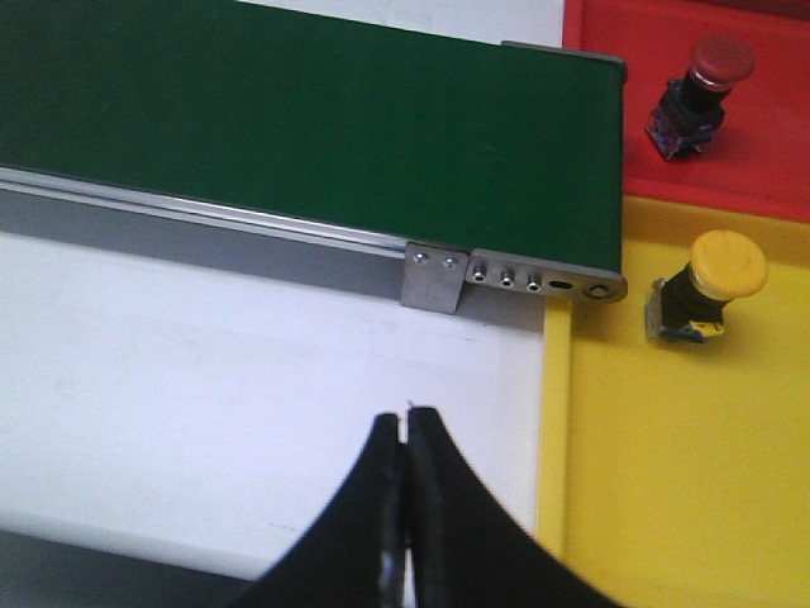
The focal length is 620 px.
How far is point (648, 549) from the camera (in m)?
0.32
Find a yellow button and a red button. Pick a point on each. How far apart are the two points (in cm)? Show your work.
Yellow button: pixel (729, 265), depth ≈ 31.3 cm
Red button: pixel (724, 57), depth ≈ 37.8 cm
Offset in the image plane ≈ 13.1 cm
Depth offset = 37.8 − 31.3 = 6.5 cm
Distance = √(offset in the image plane² + depth offset²) = √(13.1² + 6.5²) = 14.6 cm
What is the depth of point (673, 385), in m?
0.36
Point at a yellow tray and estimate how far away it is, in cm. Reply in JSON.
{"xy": [673, 500], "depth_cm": 32.9}
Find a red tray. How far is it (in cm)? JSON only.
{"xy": [752, 170], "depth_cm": 43.8}
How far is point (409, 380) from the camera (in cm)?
35.5
